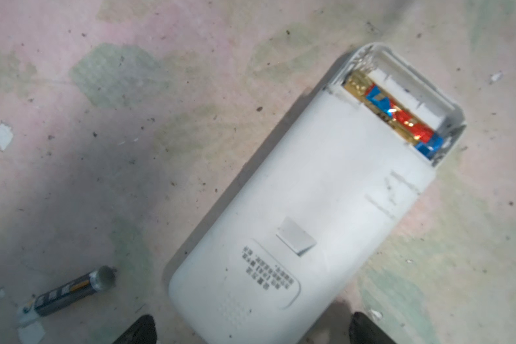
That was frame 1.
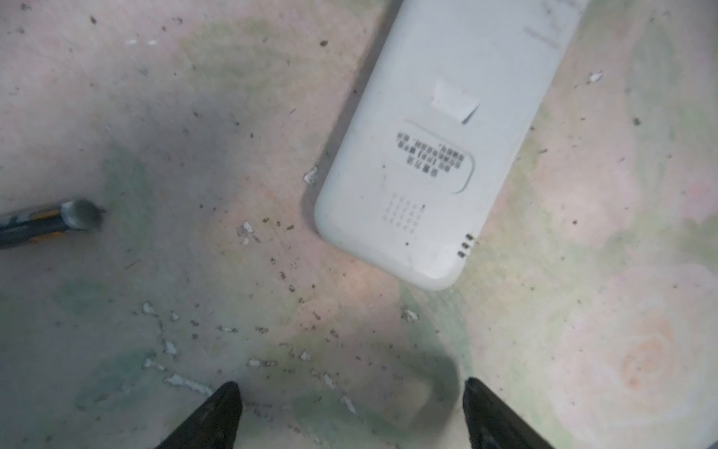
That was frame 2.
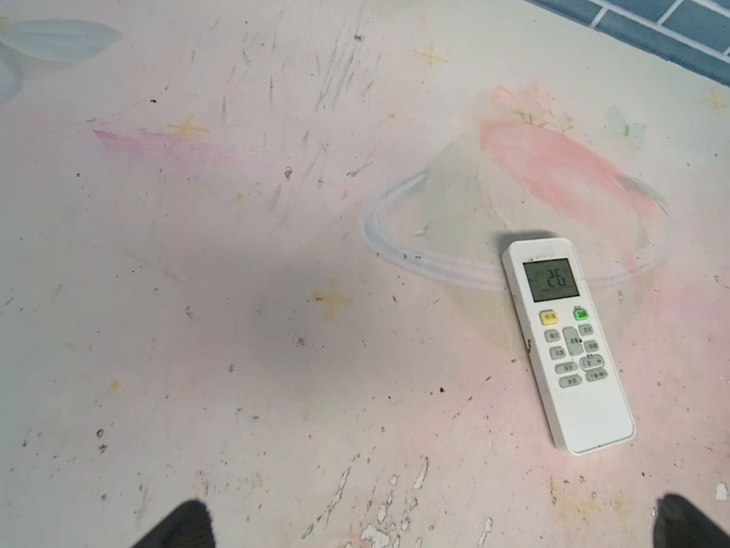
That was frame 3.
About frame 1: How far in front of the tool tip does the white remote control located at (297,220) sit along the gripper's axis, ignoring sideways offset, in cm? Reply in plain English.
Looks like 1.1 cm.

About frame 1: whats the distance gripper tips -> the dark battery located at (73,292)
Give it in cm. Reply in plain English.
About 7.8 cm.

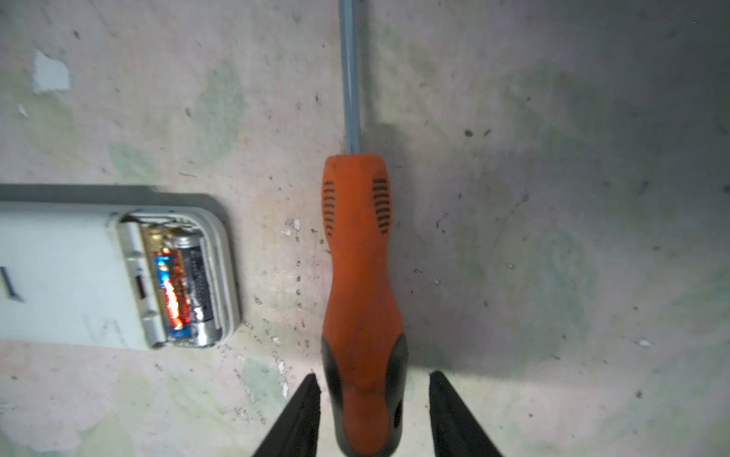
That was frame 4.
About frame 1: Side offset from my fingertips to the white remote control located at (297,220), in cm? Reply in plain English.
My estimate is 2.0 cm right.

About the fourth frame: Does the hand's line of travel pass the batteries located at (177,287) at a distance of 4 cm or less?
Nope

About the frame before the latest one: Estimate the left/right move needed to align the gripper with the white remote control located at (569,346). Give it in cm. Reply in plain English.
9.5 cm right, more or less.

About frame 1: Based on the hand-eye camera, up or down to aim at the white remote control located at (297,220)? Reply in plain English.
Head up to aim at the white remote control located at (297,220).

